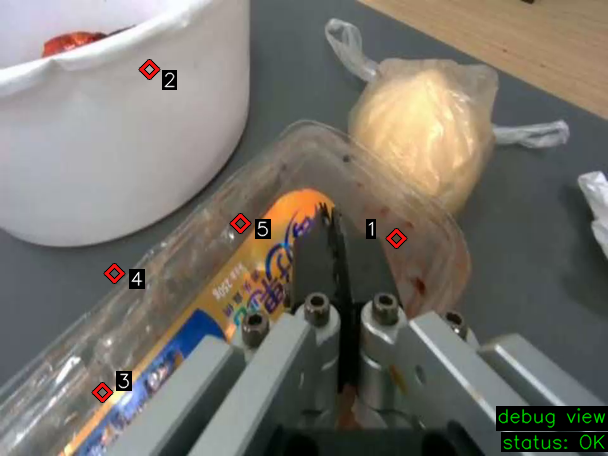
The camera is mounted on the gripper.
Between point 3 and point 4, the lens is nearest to point 3.
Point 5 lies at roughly 15.4 centimeters from the camera.
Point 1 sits 15.5 centimeters from the camera.
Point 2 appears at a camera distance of 13.6 centimeters.
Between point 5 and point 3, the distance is 7.6 centimeters.
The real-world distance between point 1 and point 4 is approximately 16.4 centimeters.
